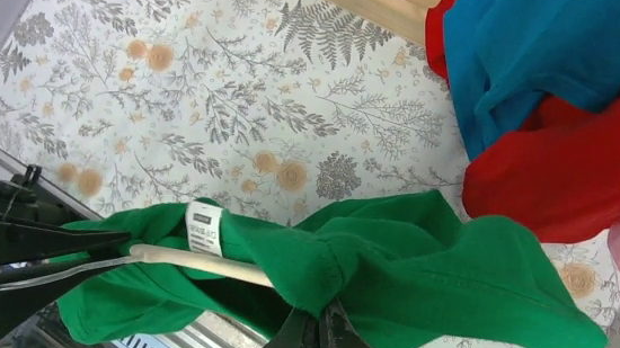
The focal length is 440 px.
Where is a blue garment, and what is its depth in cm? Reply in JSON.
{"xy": [565, 32], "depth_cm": 23.8}
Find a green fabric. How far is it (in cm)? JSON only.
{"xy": [417, 275], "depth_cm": 14.8}
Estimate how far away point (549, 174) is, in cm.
30.1
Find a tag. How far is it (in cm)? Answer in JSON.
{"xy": [201, 215], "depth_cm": 21.8}
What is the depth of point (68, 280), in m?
0.22
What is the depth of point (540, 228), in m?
0.37
